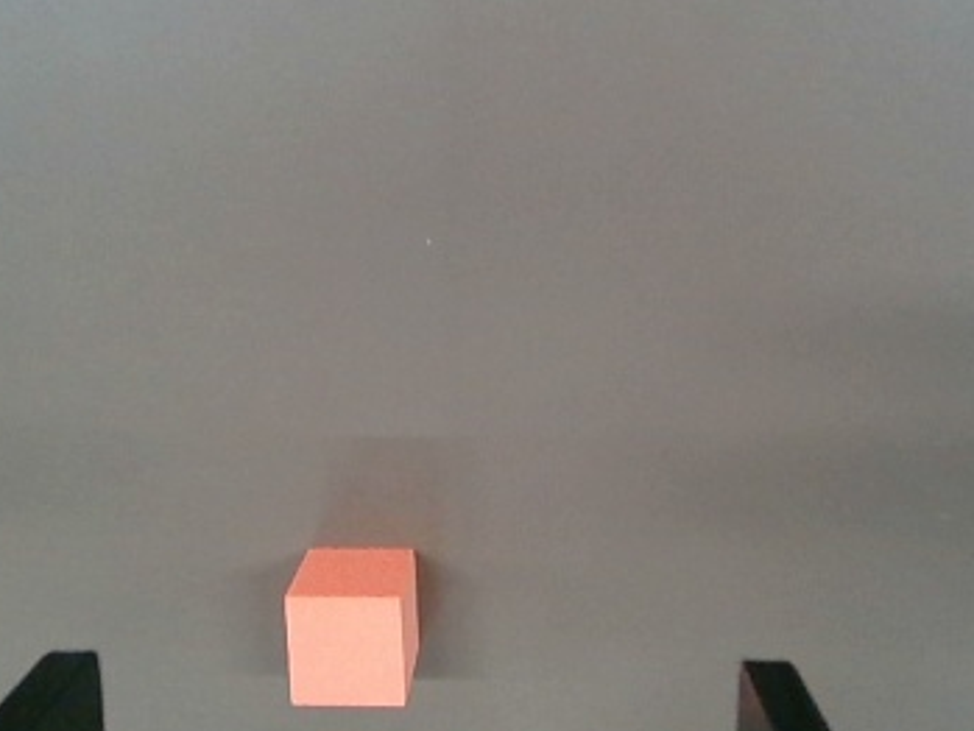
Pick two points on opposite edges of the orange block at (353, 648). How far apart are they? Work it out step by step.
Actual size ≈ 8.3 cm
Edges: (353, 548), (353, 707)
Apparent size = 707 - 548 = 159 px
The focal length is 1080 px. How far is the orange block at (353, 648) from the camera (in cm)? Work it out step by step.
Distance = focal length × actual size / apparent size = 1080 × 8.3 / 159 = 56.4 cm
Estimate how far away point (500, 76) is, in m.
0.550
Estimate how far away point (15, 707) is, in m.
0.131
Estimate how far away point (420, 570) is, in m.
0.611
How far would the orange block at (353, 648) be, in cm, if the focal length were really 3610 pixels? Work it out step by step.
Distance = focal length × actual size / apparent size = 3610 × 8.3 / 159 = 188.4 cm
